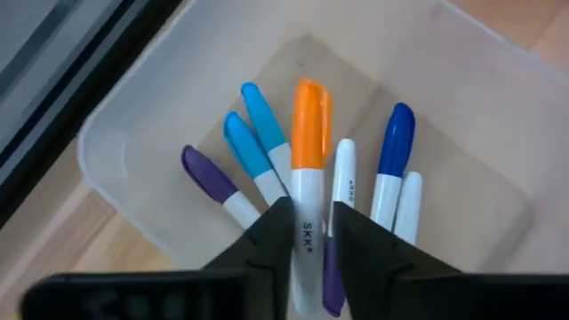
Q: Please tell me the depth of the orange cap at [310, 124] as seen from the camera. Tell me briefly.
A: From the lens, the orange cap at [310, 124] is about 0.111 m away.
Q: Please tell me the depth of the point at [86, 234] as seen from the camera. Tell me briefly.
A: From the lens, the point at [86, 234] is about 0.166 m away.
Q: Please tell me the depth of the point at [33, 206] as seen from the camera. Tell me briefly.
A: From the lens, the point at [33, 206] is about 0.171 m away.
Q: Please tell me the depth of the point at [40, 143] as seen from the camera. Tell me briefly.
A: From the lens, the point at [40, 143] is about 0.166 m away.
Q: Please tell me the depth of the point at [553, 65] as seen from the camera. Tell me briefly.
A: From the lens, the point at [553, 65] is about 0.151 m away.
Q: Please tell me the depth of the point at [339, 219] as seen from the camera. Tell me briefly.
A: From the lens, the point at [339, 219] is about 0.090 m away.
